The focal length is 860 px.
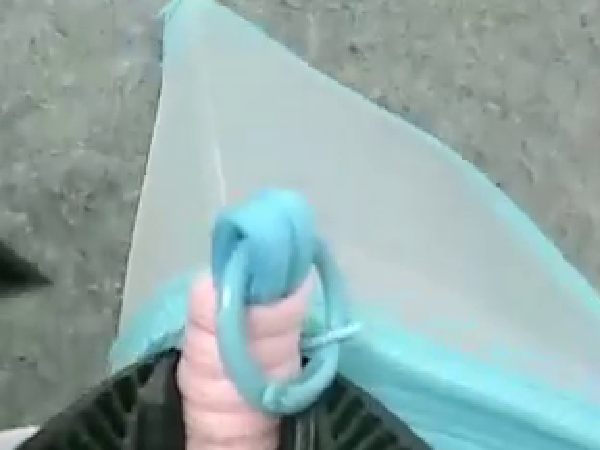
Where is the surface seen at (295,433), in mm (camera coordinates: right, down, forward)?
(-1, 31, 126)

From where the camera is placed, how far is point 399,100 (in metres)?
0.34

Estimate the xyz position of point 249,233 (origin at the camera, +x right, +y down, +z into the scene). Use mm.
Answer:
(-7, 1, 118)

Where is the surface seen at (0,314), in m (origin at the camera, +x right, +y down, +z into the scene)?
(-0.092, 0.028, 0.267)

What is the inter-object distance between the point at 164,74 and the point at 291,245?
0.20 m

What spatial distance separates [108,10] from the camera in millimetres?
310

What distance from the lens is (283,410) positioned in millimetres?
126

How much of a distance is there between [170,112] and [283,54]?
0.06 metres

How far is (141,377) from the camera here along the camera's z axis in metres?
0.13

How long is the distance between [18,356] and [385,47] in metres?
0.18

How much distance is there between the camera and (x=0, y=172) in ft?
0.92

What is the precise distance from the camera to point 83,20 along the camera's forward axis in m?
0.30

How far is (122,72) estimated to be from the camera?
30.5 centimetres

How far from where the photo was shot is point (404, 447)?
0.362 ft

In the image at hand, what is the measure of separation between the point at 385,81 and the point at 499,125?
5.3 cm

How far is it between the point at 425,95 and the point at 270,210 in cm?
24.1

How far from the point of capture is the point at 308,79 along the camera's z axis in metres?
0.32
